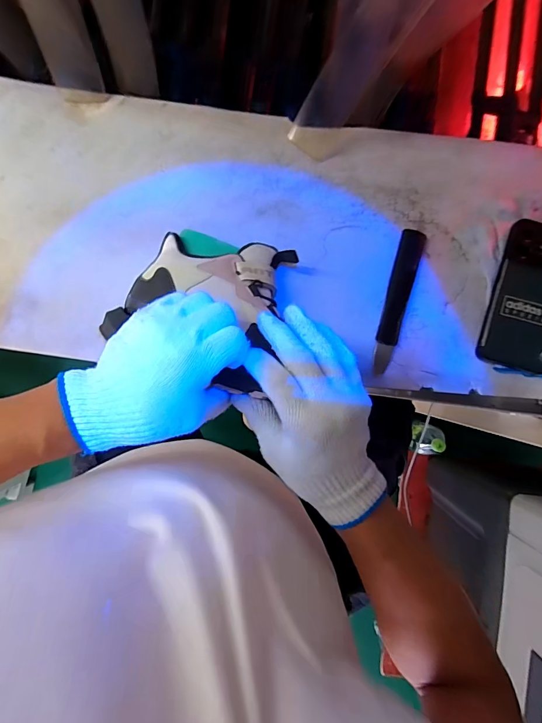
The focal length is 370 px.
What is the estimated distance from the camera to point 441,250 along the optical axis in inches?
16.93

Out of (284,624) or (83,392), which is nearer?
(284,624)

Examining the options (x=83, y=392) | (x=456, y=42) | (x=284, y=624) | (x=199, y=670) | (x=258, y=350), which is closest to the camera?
(x=199, y=670)

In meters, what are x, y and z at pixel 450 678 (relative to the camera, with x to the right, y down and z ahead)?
(0.159, 0.281, 0.329)

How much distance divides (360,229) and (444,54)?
28.7 centimetres

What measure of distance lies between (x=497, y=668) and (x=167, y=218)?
54.8 centimetres

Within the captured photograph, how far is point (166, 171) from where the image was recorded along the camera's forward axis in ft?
1.373

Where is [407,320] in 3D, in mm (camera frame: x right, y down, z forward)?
(159, -47, 429)

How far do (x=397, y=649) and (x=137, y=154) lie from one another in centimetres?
57.1

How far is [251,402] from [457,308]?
0.271 m

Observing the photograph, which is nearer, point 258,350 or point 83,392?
point 83,392

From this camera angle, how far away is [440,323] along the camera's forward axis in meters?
0.430

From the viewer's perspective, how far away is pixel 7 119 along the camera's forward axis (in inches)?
16.17

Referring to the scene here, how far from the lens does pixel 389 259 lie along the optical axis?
1.397 feet

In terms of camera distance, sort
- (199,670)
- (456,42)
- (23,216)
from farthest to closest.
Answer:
(456,42) → (23,216) → (199,670)

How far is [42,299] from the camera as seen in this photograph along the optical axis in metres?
0.410

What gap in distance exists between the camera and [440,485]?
3.289ft

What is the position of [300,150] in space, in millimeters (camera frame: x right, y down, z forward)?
(33, -239, 420)

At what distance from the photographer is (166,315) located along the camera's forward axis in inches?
11.34

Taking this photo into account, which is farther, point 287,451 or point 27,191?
point 27,191

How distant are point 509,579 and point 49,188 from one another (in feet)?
3.025

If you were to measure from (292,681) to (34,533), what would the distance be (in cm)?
17.4

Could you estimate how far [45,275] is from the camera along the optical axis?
0.410m
